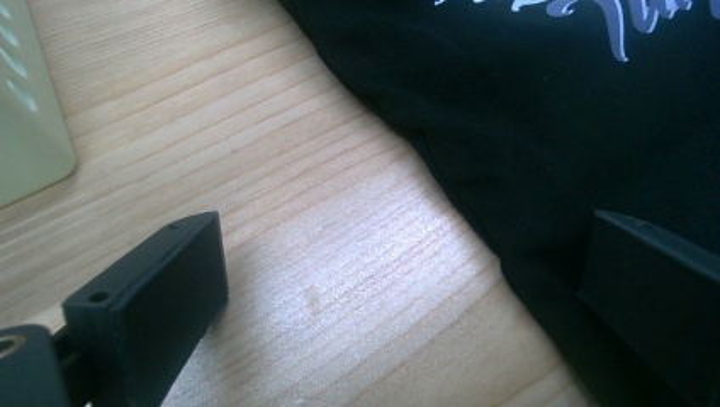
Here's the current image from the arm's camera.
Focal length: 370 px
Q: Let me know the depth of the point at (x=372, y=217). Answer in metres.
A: 0.109 m.
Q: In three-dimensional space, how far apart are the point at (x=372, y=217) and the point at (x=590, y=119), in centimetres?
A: 6.9 cm.
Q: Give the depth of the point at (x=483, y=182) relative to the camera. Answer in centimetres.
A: 9.8 cm.
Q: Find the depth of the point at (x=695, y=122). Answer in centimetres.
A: 10.5 cm.
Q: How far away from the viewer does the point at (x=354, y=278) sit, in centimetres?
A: 10.1 cm.
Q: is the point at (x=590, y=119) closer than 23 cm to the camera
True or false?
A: True.
